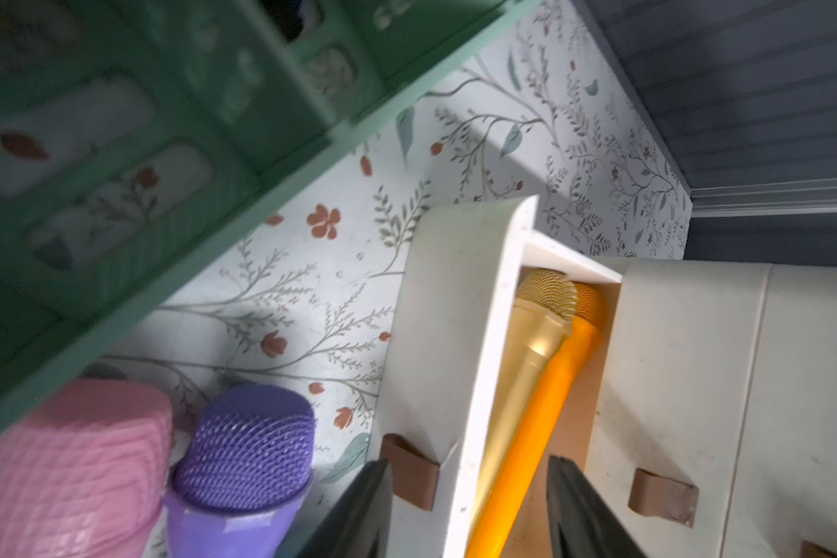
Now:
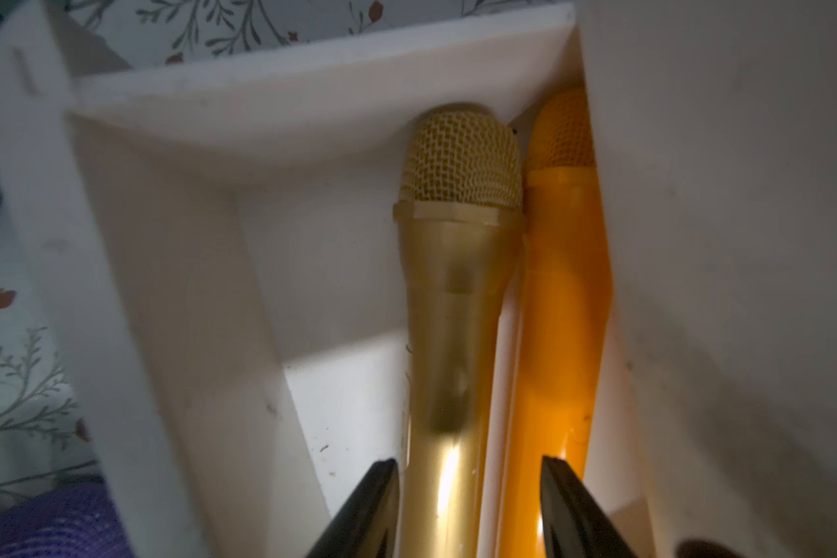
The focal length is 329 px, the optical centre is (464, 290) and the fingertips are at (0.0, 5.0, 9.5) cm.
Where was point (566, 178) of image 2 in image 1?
[581, 324]
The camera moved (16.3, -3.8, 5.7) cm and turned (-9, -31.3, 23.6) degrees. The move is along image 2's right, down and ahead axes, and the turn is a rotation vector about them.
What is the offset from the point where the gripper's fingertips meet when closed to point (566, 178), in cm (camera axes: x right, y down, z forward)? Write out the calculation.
Same point in image 1: (581, 324)
Lens distortion: small
Without the rotation = (581, 324) rotated by (9, 31.3, -23.6) degrees = (859, 151)
Parallax in x = 859 − 566 = 293 px
Pixels from centre = 859 − 464 = 395 px
Depth = (focal length × move right − pixels from centre × move ahead) / parallax = (329 × 16.3 − 395 × 5.7) / 293 = (5362.7 − 2251.5) / 293 = 3111.2 / 293 = 10.6 cm
Right of the camera ≈ 3.3 cm
Down from the camera ≈ -3.4 cm
Offset = (right, down, depth) − fingertips = (3.3, -3.4, 10.6) − (0.0, 5.0, 9.5) = (3.3, -8.4, 1.1) cm
Would the fingertips close on that exact spot? no
